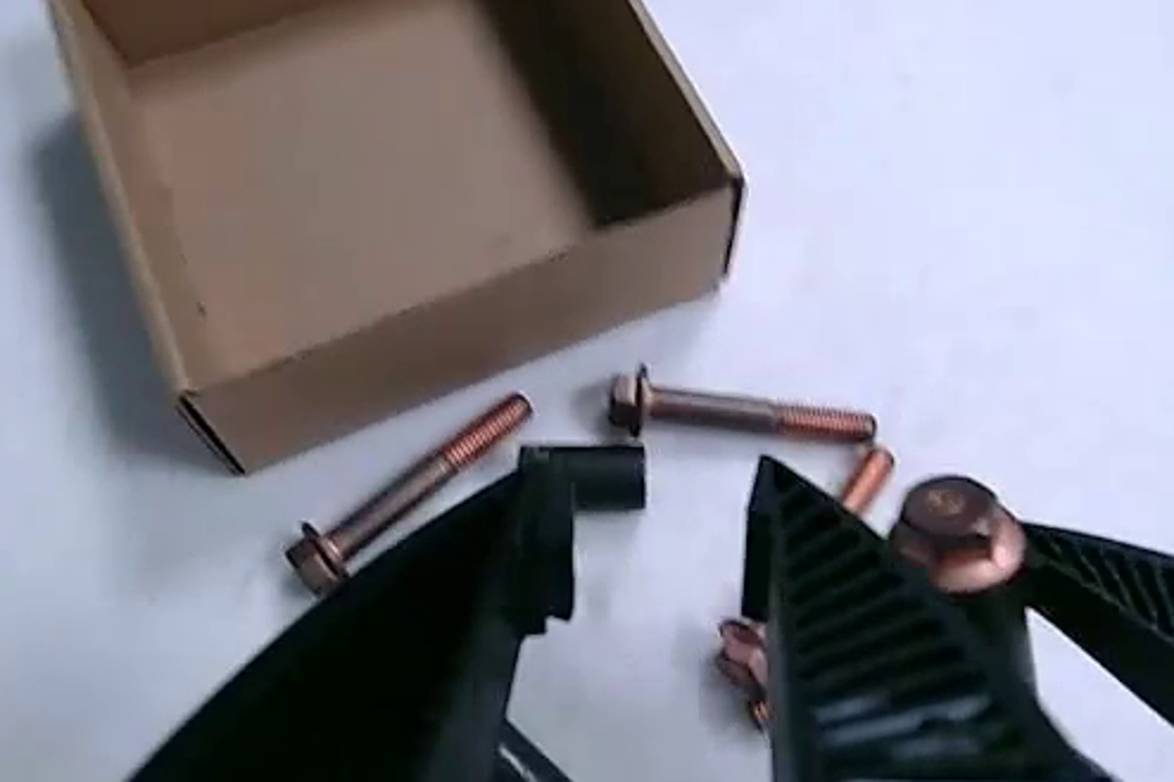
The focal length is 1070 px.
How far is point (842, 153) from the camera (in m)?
0.370
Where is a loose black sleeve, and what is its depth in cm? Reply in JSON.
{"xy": [590, 476], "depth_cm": 29.3}
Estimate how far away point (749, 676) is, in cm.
27.3
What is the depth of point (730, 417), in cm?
31.1
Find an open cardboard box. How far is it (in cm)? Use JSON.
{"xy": [459, 343], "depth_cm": 30.5}
